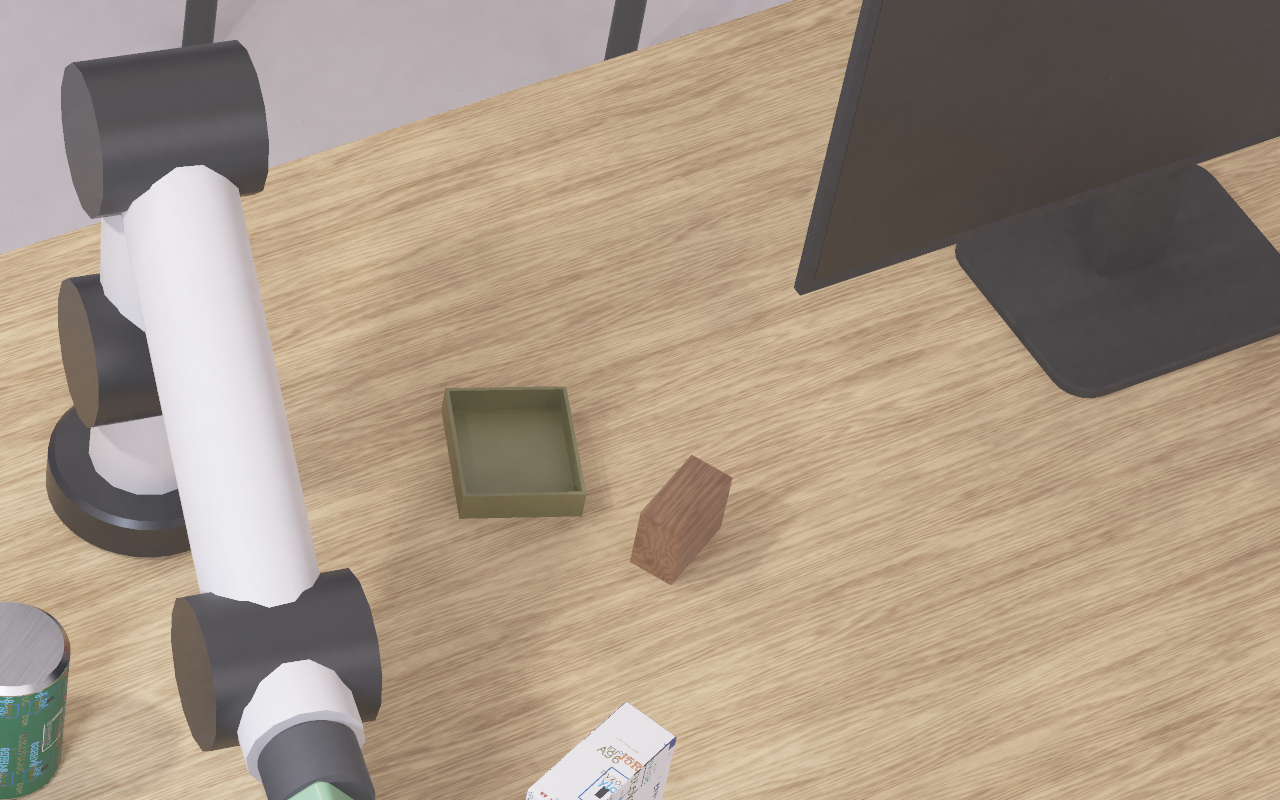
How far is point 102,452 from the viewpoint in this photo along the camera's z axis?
3127 millimetres

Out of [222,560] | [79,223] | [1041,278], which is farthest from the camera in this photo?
[79,223]

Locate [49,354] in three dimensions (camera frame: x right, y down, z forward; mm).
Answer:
(-394, -30, 3255)

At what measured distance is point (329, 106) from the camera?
4389 millimetres

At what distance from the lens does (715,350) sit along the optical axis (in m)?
3.345

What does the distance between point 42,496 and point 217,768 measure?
0.805ft

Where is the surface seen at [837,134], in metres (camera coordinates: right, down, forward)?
(0.126, -0.170, 3.124)

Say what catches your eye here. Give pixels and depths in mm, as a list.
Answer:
- block (681, 519): 3168 mm

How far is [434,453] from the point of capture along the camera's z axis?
3.244m

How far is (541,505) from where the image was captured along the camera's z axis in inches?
126.41

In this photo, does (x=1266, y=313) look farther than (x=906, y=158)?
Yes

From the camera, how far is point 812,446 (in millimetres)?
3297

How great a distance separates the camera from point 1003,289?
3411mm

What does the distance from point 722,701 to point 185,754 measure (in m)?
0.350

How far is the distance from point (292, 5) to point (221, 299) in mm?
1560

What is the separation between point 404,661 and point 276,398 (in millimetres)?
244

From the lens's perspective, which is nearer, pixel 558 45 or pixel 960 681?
pixel 960 681

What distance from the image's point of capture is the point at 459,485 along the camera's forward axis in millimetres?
3205
